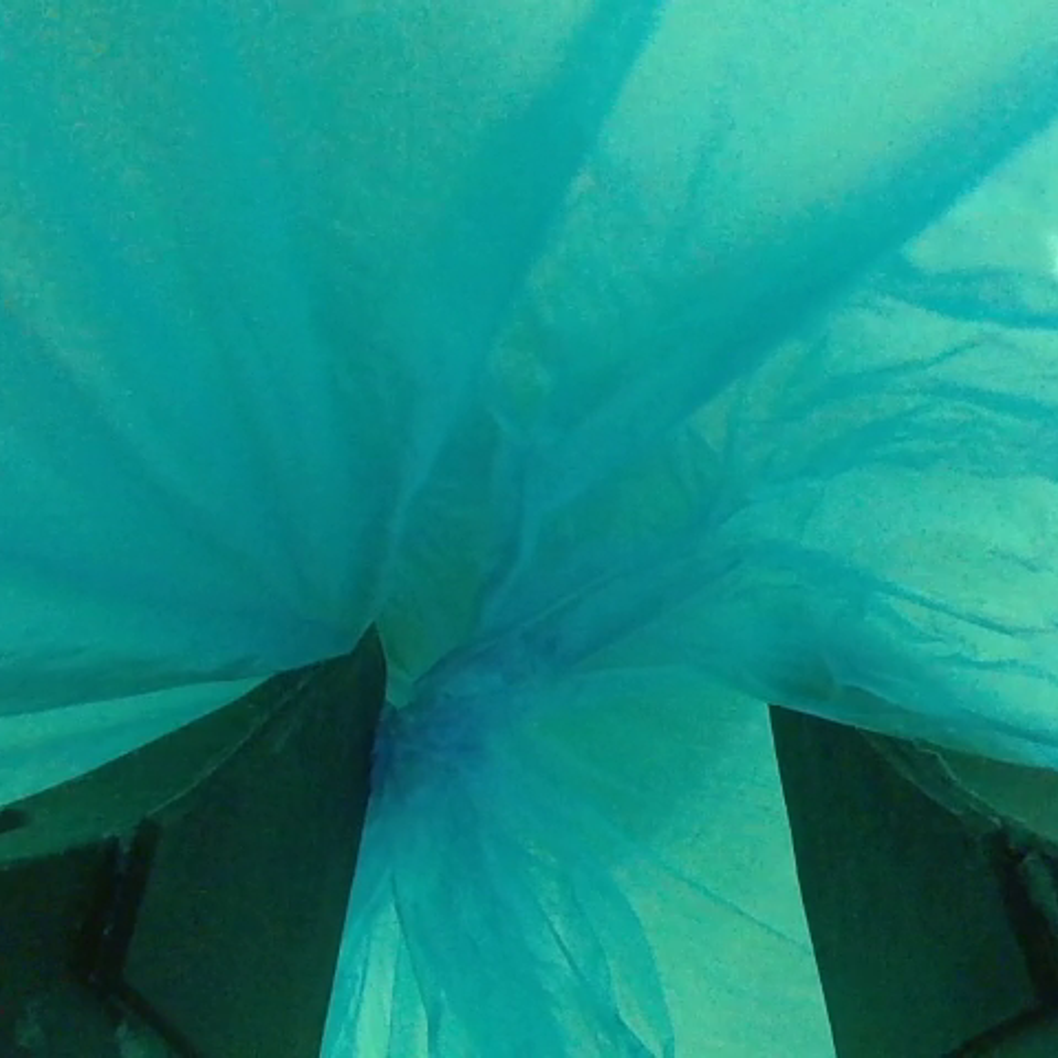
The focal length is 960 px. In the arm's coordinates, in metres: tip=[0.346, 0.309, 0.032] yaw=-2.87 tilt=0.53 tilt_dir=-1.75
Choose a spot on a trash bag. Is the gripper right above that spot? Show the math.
Trash bag: pixel (869, 362)
Where the gripper would land: (571, 639)
Gap right in the image ≈ 0.044 m
Gap up in the image ≈ 0.043 m
Image right, in the arm's axes = (cos(yaw), sin(yaw)) = (cos(-2.87), sin(-2.87)) = (-0.963, -0.268)
Image up, in the arm's axes = (-sin(yaw), cos(yaw)) = (0.268, -0.963)
Move = gap right · image right + gap up · image up = 0.044 · (-0.963, -0.268) + 0.043 · (0.268, -0.963) = (-0.031, -0.053) m
Goal = tip + move = (0.346, 0.309) + (-0.031, -0.053) = (0.315, 0.256) m
Distance to move = √((-0.031)² + (-0.053)²) = 0.061 m
Lined up (within 0.02 m)? 0.061 ≥ 0.02, so no
